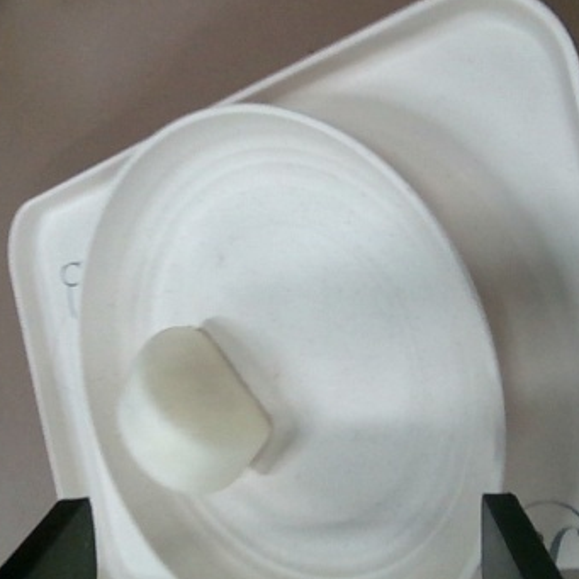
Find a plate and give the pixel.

[343, 316]

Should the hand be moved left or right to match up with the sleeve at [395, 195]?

Not in the image.

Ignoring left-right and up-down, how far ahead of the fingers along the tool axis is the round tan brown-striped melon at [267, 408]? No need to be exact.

Round tan brown-striped melon not found.

